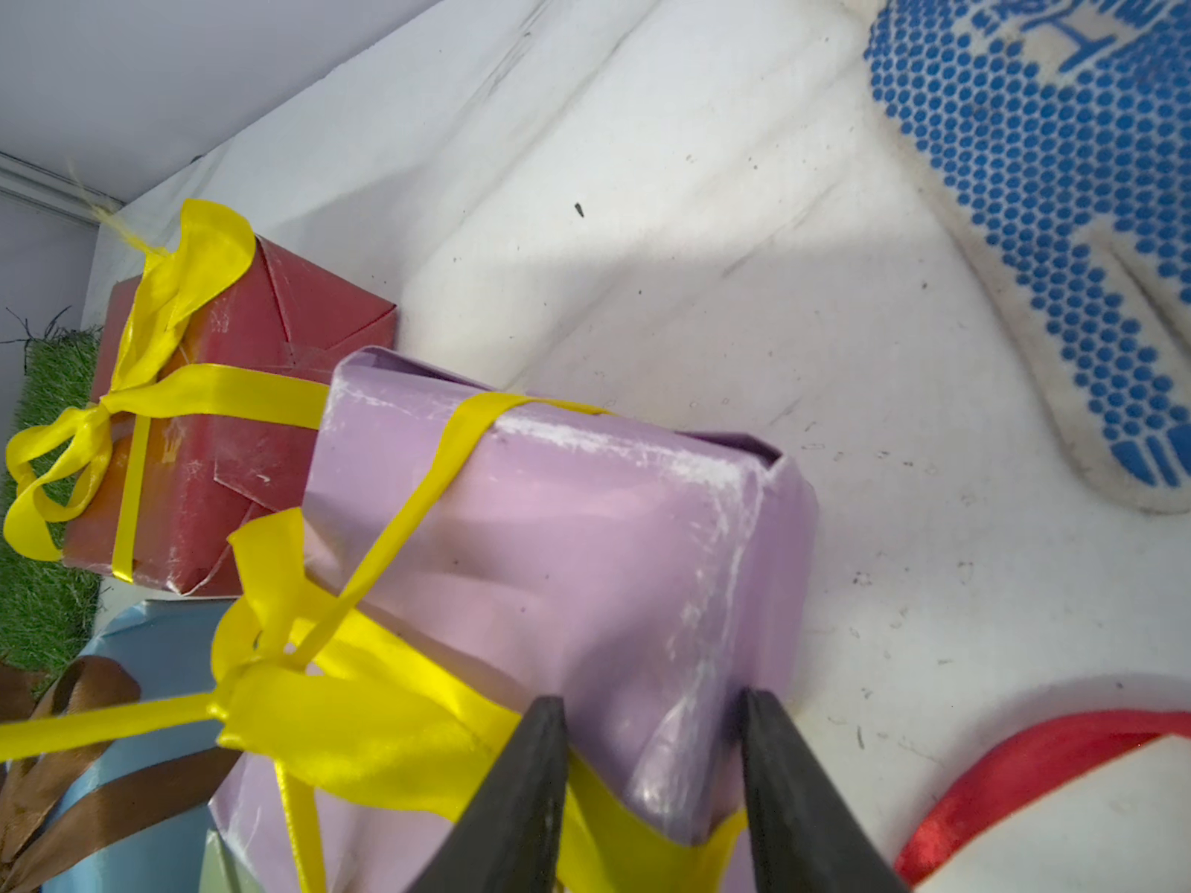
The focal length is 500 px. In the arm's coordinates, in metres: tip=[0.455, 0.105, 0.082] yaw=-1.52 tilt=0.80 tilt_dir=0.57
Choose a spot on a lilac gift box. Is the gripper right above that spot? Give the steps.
Lilac gift box: pixel (601, 571)
Where the gripper would land: (652, 721)
Error right in the image: about -0.006 m
Error up in the image: about 0.026 m
Image right, in the arm's axes = (cos(yaw), sin(yaw)) = (cos(-1.52), sin(-1.52)) = (0.051, -0.999)
Image up, in the arm's axes = (-sin(yaw), cos(yaw)) = (0.999, 0.051)
Move = error right * image right + error up * image up = -0.006 * (0.051, -0.999) + 0.026 * (0.999, 0.051) = (0.026, 0.007) m
Goal = tip + move = (0.455, 0.105) + (0.026, 0.007) = (0.481, 0.112) m
Distance to move = sqrt(0.026^2 + 0.007^2) = 0.027 m
Lined up (within 0.02 m)? 0.027 >= 0.02, so no
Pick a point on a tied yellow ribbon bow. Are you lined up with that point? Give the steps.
Tied yellow ribbon bow: pixel (189, 274)
Where the gripper would land: (652, 721)
Error right in the image: about -0.198 m
Error up in the image: about 0.126 m
Image right, in the arm's axes = (cos(yaw), sin(yaw)) = (cos(-1.52), sin(-1.52)) = (0.051, -0.999)
Image up, in the arm's axes = (-sin(yaw), cos(yaw)) = (0.999, 0.051)
Move = error right * image right + error up * image up = -0.198 * (0.051, -0.999) + 0.126 * (0.999, 0.051) = (0.116, 0.204) m
Goal = tip + move = (0.455, 0.105) + (0.116, 0.204) = (0.571, 0.309) m
Distance to move = sqrt(0.116^2 + 0.204^2) = 0.235 m
Lined up (within 0.02 m)? 0.235 >= 0.02, so no
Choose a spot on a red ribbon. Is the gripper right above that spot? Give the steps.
Red ribbon: pixel (1067, 746)
Where the gripper would land: (652, 721)
Error right in the image: about 0.075 m
Error up in the image: about -0.010 m
Image right, in the arm's axes = (cos(yaw), sin(yaw)) = (cos(-1.52), sin(-1.52)) = (0.051, -0.999)
Image up, in the arm's axes = (-sin(yaw), cos(yaw)) = (0.999, 0.051)
Move = error right * image right + error up * image up = 0.075 * (0.051, -0.999) + (-0.010) * (0.999, 0.051) = (-0.006, -0.075) m
Goal = tip + move = (0.455, 0.105) + (-0.006, -0.075) = (0.449, 0.030) m
Distance to move = sqrt((-0.006)^2 + (-0.075)^2) = 0.075 m
Lined up (within 0.02 m)? 0.075 >= 0.02, so no
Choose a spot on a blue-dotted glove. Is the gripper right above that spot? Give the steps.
Blue-dotted glove: pixel (1137, 146)
Where the gripper would land: (652, 721)
Error right in the image: about 0.104 m
Error up in the image: about 0.122 m
Image right, in the arm's axes = (cos(yaw), sin(yaw)) = (cos(-1.52), sin(-1.52)) = (0.051, -0.999)
Image up, in the arm's axes = (-sin(yaw), cos(yaw)) = (0.999, 0.051)
Move = error right * image right + error up * image up = 0.104 * (0.051, -0.999) + 0.122 * (0.999, 0.051) = (0.127, -0.098) m
Goal = tip + move = (0.455, 0.105) + (0.127, -0.098) = (0.582, 0.007) m
Distance to move = sqrt(0.127^2 + (-0.098)^2) = 0.160 m
Lined up (within 0.02 m)? 0.160 >= 0.02, so no
